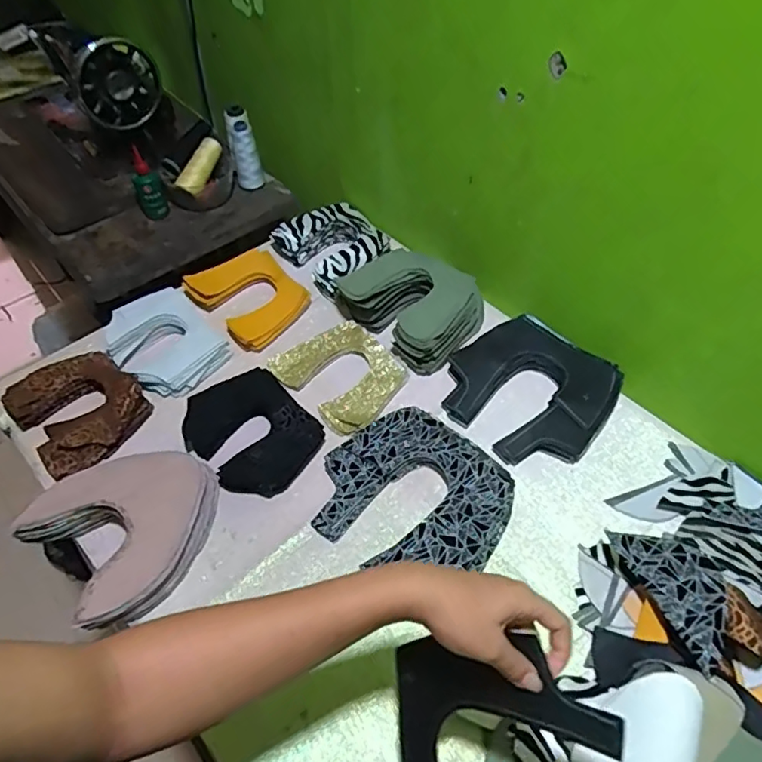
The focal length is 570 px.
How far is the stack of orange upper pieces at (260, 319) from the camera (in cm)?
81.8
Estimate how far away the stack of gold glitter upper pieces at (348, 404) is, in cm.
73.9
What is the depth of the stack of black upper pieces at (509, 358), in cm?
70.7
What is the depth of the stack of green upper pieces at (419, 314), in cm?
78.2
